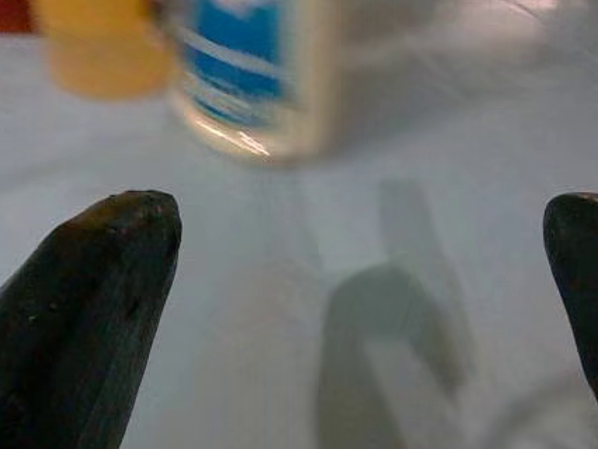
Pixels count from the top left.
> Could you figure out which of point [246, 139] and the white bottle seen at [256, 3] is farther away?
Point [246, 139].
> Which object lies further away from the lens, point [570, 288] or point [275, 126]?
Point [275, 126].
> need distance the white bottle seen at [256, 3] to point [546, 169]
13.0 cm.
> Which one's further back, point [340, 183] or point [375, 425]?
Point [340, 183].
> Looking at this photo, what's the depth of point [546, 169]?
21.4 cm.
